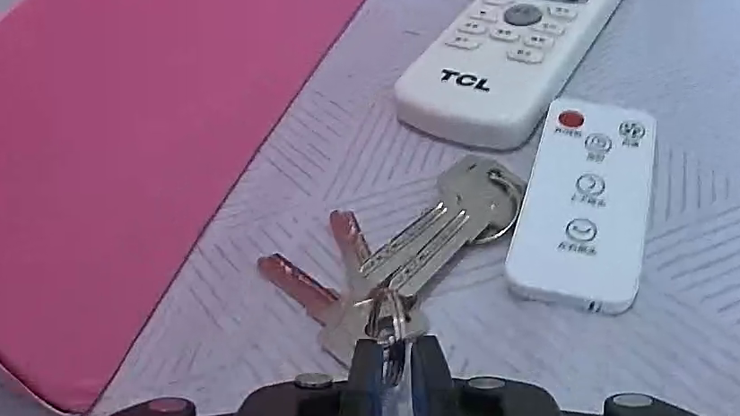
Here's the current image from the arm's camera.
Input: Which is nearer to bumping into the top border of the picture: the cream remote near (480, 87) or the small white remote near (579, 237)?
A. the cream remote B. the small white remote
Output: A.
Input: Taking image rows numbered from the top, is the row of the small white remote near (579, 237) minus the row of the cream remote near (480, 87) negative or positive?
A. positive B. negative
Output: A.
